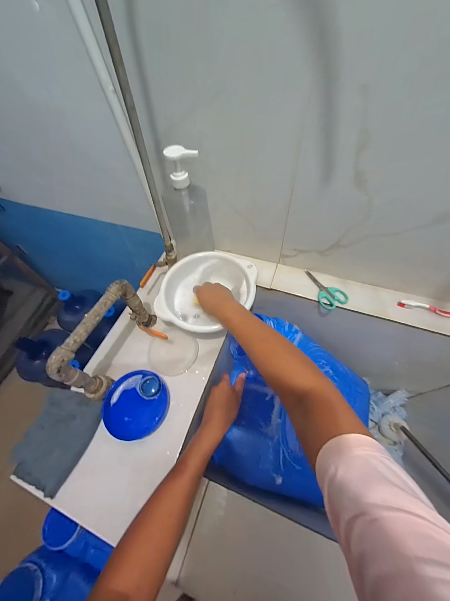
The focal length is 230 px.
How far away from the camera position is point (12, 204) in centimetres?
106.8

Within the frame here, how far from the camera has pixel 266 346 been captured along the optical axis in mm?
344

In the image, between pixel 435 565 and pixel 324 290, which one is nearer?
pixel 435 565

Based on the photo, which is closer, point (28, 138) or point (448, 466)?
point (448, 466)

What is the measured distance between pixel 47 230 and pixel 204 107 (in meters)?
1.180

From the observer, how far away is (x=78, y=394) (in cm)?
47.9

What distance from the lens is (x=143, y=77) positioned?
397 mm

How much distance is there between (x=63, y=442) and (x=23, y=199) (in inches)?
40.88

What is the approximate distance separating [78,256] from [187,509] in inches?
51.55

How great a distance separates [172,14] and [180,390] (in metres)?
0.609

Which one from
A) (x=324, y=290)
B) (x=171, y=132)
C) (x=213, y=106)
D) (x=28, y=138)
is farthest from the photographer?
(x=28, y=138)

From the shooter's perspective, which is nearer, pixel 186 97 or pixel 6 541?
pixel 186 97

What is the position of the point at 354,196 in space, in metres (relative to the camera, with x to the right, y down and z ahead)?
(0.231, -0.185, 0.422)

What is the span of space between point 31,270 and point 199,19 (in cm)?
166.3

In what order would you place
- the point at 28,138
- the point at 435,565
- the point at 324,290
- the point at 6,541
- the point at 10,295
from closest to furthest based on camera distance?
the point at 435,565
the point at 324,290
the point at 28,138
the point at 6,541
the point at 10,295

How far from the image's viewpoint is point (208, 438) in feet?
1.250

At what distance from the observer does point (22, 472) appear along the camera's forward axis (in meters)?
0.411

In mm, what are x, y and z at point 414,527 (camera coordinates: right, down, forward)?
(129, 154, 160)

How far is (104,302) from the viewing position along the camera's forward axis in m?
0.408

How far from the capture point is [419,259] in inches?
19.55

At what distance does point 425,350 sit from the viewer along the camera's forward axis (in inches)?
27.32

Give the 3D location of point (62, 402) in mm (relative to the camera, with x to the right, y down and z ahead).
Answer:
(-325, 205, 464)

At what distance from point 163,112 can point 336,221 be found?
389 millimetres
